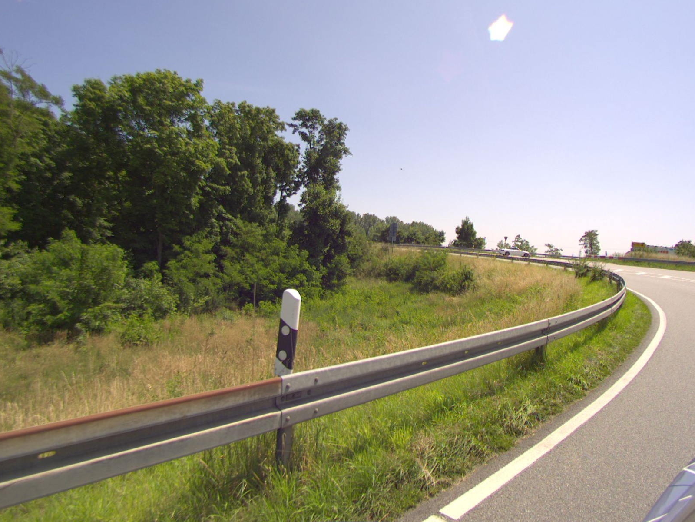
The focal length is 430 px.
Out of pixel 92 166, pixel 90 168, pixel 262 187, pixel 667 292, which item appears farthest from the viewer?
pixel 262 187

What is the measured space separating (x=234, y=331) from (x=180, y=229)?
1403 cm

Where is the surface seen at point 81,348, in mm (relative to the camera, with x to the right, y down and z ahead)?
(-11221, 3553, 18337)

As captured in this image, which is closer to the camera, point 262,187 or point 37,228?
point 37,228

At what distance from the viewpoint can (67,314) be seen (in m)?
19.3

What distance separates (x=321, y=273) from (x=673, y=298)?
2625 cm

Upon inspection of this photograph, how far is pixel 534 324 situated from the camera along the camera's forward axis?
9653 mm

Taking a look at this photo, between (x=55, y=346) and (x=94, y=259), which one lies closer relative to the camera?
(x=55, y=346)

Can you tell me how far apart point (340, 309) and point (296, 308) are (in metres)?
3.50

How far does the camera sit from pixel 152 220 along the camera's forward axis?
3233cm

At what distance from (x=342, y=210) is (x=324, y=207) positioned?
187cm

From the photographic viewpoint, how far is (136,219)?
107ft

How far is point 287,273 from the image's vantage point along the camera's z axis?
36423mm

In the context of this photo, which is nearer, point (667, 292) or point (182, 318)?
point (667, 292)

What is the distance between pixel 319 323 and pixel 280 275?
646 cm

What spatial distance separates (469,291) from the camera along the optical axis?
36795mm

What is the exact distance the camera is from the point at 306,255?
34.8 meters

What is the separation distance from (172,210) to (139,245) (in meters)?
3.39

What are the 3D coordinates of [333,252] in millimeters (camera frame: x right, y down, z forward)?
(-1238, -767, 39965)

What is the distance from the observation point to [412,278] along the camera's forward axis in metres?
51.7

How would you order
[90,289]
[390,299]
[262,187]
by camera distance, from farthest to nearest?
[390,299]
[262,187]
[90,289]

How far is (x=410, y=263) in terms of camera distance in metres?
52.8

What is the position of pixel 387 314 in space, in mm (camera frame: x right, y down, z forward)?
(3003, 3818, 32053)
